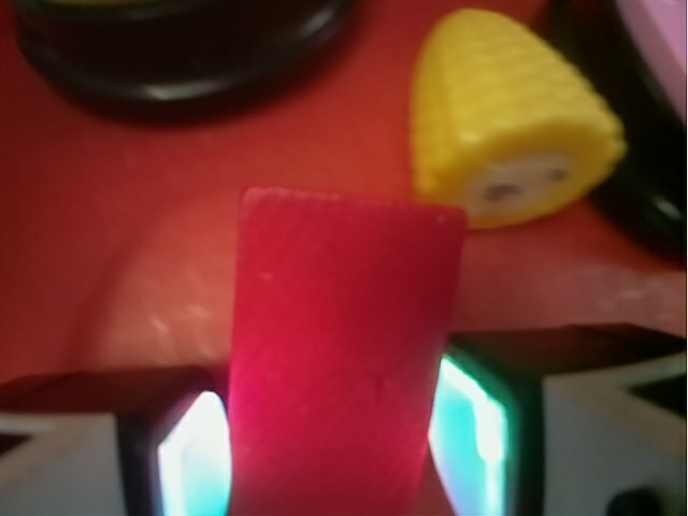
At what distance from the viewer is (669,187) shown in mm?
64

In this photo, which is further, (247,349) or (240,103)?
(240,103)

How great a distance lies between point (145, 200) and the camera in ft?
0.230

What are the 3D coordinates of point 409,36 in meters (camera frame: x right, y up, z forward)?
(0.020, 0.054, 0.082)

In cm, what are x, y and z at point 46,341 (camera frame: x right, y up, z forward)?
(-5.4, -1.5, 6.4)

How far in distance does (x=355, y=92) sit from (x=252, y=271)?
51 millimetres

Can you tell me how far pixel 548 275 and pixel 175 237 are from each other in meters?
0.079

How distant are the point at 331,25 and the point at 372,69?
0.013 meters

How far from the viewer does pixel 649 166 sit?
0.211 feet

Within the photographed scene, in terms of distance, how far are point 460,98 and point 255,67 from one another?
1.54 inches

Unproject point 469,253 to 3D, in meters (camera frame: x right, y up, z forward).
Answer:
(0.030, 0.002, 0.075)

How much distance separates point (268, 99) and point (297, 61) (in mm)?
10

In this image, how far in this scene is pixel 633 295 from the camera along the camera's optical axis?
7.7 cm

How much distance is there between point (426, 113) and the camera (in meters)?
0.059

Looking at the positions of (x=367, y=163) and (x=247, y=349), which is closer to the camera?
(x=247, y=349)

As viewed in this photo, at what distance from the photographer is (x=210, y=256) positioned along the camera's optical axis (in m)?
0.070

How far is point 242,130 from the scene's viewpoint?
74 mm

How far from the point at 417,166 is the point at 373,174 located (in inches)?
0.64

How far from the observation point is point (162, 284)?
0.068 m

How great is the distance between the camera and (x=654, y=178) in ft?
0.214
